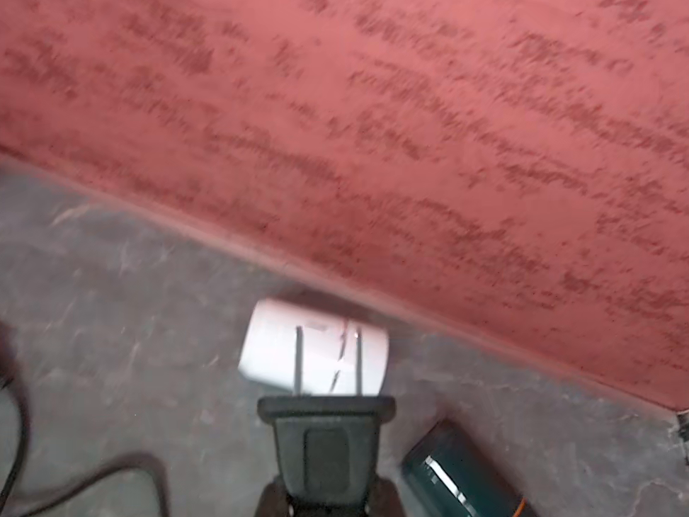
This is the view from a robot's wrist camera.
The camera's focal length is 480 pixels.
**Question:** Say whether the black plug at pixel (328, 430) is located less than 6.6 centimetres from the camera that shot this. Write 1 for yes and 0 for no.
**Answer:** 0

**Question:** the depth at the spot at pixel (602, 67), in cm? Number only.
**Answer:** 31.4

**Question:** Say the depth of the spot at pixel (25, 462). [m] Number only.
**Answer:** 0.345

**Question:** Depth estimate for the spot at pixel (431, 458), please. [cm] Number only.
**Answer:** 38.1

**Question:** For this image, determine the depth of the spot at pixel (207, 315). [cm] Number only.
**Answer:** 45.2

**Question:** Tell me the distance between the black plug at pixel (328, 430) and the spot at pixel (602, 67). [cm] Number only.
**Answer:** 31.7

